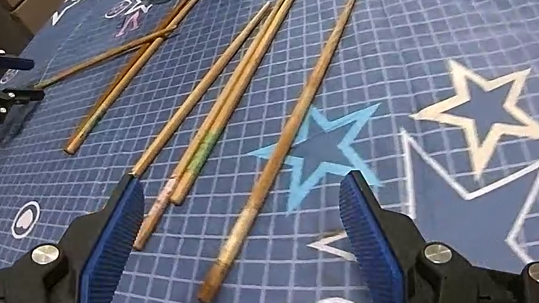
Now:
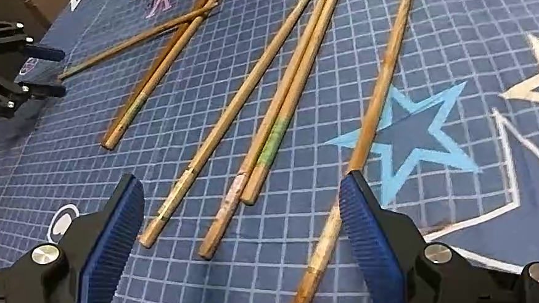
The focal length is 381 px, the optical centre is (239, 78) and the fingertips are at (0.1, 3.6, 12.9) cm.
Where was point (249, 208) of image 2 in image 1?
[177, 208]
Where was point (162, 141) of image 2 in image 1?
[114, 148]
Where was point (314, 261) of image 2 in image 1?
[222, 256]
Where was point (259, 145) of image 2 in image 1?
[191, 153]
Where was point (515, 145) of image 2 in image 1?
[418, 163]
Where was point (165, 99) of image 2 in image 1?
[122, 110]
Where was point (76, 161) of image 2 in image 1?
[42, 164]
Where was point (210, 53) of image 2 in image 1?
[165, 71]
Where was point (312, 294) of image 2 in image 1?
[219, 284]
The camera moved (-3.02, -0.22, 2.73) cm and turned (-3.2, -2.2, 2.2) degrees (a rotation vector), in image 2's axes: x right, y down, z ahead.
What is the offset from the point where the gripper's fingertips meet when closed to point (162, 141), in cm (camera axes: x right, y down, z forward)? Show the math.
Same point in image 1: (114, 148)
Lens distortion: too large to triangulate
Depth by eye ≈ 25.5 cm
Right of the camera ≈ -5.3 cm
Down from the camera ≈ 4.4 cm
Offset = (right, down, depth) - fingertips = (-5.3, 4.4, 25.5) - (0.1, 3.6, 12.9) = (-5.4, 0.8, 12.6) cm
Would closing now pinch that exact spot? no
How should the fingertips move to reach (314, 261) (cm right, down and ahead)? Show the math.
Same point in image 1: (222, 256)
Lens distortion: too large to triangulate
Depth by eye ≈ 14.4 cm
Right of the camera ≈ 3.1 cm
Down from the camera ≈ 7.7 cm
Offset = (right, down, depth) - fingertips = (3.1, 7.7, 14.4) - (0.1, 3.6, 12.9) = (3.0, 4.1, 1.5) cm
Would closing now pinch that exact spot? no
